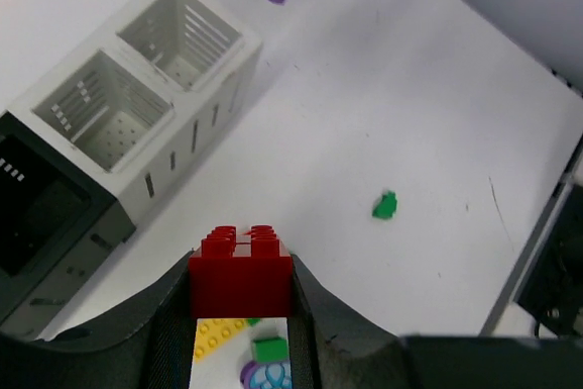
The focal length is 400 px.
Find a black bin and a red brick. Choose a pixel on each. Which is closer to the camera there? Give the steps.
Black bin: at (8, 200), depth ≈ 34.9 cm
Red brick: at (240, 269), depth ≈ 12.0 cm
Comparison: 12.0 < 34.9
Closer to the camera: red brick
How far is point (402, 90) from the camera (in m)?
0.520
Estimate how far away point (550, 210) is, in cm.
52.3
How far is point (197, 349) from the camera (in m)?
0.395
